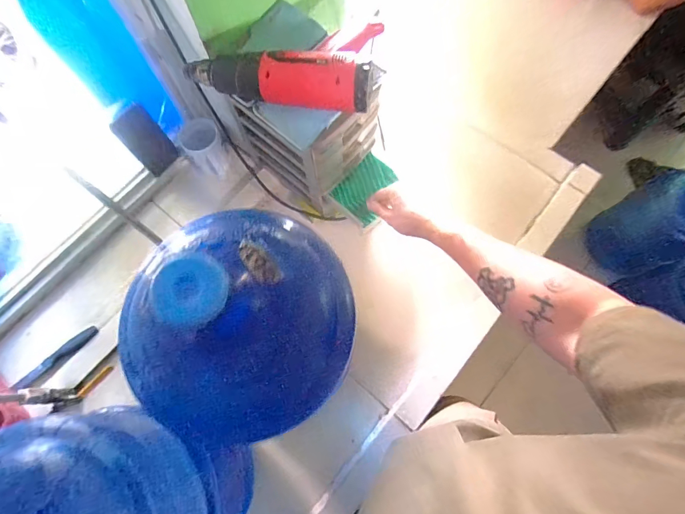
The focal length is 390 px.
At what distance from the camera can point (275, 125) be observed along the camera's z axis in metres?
0.585

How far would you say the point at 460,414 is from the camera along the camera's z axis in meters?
0.636

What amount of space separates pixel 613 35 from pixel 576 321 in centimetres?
91.8

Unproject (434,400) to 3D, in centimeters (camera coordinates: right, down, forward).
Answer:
(16.5, 25.8, 70.2)

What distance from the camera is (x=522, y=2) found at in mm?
1045

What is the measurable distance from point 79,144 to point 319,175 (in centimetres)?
52.0

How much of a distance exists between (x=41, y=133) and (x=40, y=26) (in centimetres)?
20.7

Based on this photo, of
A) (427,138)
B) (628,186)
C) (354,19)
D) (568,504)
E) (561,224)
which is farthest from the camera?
(628,186)

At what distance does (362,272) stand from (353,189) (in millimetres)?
184

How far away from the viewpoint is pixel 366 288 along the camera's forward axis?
83.8cm

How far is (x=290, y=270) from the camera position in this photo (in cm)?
40.3

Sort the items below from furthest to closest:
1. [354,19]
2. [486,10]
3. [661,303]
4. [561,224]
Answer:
[661,303] → [486,10] → [561,224] → [354,19]

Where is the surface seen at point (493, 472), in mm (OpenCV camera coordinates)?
(121, 172, 310)

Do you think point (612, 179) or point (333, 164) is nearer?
point (333, 164)

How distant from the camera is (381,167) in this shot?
76.1 cm

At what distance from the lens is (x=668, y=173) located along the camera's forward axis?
1199 mm

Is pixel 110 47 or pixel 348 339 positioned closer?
pixel 348 339

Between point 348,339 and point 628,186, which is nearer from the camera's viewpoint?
point 348,339

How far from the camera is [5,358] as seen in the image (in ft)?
2.473

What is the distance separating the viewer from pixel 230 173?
0.874m

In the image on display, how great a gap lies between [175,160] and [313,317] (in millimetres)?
656

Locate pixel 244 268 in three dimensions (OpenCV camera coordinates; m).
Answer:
(-0.100, 0.012, 0.395)

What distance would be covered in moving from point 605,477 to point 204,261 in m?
0.362
